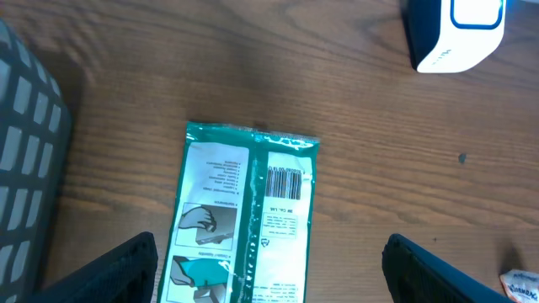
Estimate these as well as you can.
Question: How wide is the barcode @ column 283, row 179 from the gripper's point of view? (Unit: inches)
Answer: Somewhere near 1.4 inches.

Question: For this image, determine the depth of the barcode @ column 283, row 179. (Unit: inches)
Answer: It's about 10.9 inches away.

